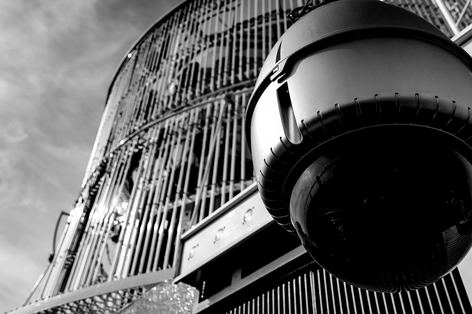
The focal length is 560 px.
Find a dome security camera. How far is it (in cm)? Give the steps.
Pixel: (374, 143)
Opposite edges: (328, 2), (421, 287)
Span in the image = √((421 − 328)² + (287 − 2)²) = 300 px
Actual span ≈ 25.4 cm
Distance from the camera = focal length × actual span / span in the image = 560 × 25.4 / 300 = 47.4 cm
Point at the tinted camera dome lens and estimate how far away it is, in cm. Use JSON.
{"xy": [388, 210], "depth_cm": 46.3}
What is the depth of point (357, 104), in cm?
46.7
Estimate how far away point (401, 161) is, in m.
0.465
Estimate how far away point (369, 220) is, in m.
0.466
